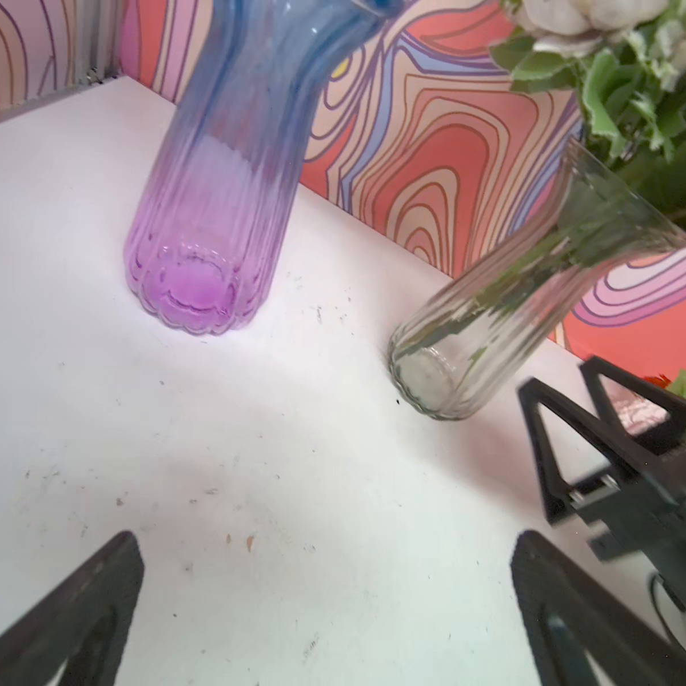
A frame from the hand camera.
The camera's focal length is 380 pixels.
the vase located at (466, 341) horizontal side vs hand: right
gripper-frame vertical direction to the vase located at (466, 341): down
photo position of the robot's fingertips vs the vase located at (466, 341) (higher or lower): lower
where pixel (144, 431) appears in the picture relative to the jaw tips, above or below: above
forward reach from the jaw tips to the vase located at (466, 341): 21.3 centimeters
